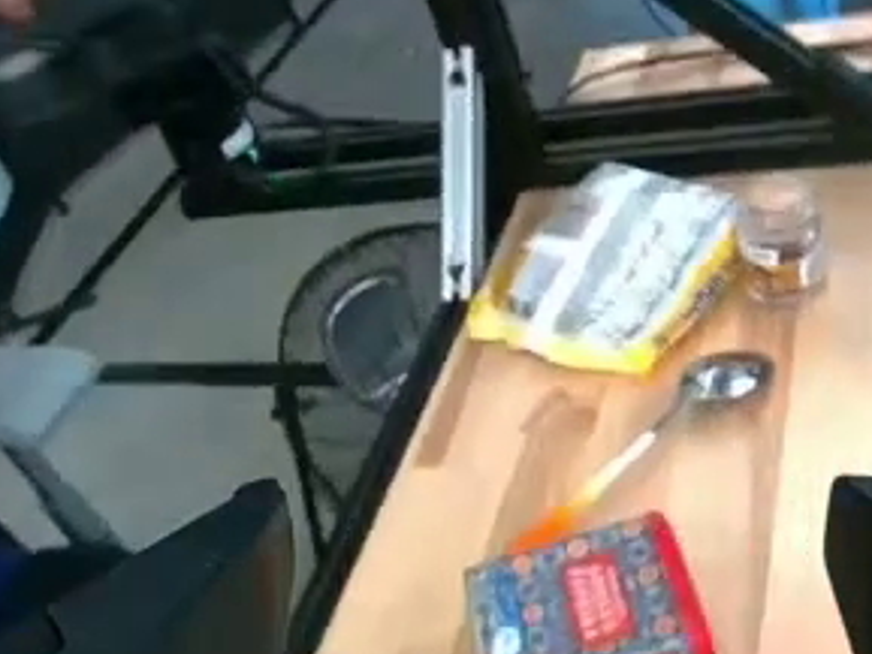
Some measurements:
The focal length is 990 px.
<question>Is the small jar's width under 3 inches? (yes/no)</question>
<answer>yes</answer>
<question>Distance of the small jar from the lens? No need to be exact.</question>
<answer>roughly 19 inches</answer>
<question>Which is the far one, the spoon or the box at (x=586, y=610)?</question>
<answer>the spoon</answer>
